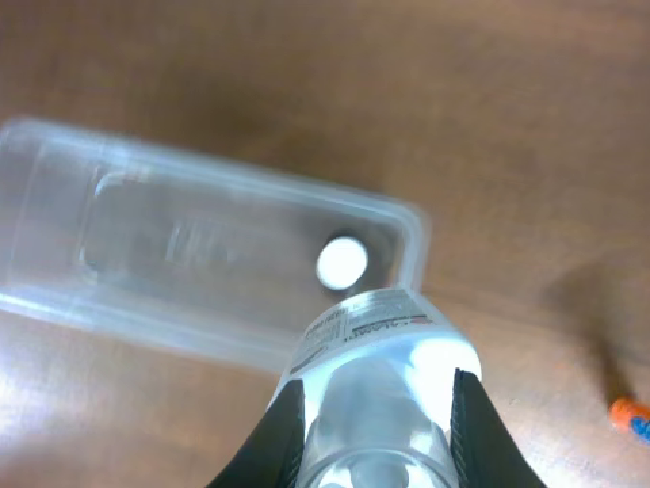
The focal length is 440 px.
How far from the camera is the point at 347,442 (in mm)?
74

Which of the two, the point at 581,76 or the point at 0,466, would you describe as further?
the point at 0,466

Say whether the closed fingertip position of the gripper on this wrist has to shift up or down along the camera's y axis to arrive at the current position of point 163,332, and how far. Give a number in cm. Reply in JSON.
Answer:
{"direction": "down", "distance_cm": 4.6}

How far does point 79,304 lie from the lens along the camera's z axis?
0.419 meters

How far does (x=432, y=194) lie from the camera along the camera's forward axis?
0.396m

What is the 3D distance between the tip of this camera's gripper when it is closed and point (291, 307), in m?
0.310

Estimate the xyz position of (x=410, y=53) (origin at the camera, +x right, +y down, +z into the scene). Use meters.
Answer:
(0.081, -0.179, 0.406)

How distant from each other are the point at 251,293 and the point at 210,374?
8.2cm

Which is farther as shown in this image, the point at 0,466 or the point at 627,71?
the point at 0,466

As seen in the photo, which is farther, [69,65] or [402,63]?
[69,65]

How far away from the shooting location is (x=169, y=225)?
16.32 inches

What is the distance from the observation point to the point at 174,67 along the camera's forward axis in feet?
1.389

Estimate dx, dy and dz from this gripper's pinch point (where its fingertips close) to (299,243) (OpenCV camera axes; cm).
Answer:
(-2.8, -3.5, 30.9)

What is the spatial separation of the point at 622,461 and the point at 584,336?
4.51 inches

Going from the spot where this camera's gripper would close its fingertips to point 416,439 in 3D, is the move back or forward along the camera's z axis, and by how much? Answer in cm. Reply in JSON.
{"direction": "back", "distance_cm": 2.8}

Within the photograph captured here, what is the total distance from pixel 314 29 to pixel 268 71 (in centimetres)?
5.9

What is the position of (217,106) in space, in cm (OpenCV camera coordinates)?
(-10.0, -12.9, 41.8)

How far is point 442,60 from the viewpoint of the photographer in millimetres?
403

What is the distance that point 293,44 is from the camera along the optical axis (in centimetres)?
41.5

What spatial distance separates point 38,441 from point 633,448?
53.6 cm

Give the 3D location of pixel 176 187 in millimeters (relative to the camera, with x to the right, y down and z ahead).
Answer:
(-136, -52, 416)

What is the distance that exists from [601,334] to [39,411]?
0.515 m

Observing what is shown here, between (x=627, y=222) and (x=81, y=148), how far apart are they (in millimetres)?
511

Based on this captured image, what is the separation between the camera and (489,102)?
397 millimetres

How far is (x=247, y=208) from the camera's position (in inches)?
16.11
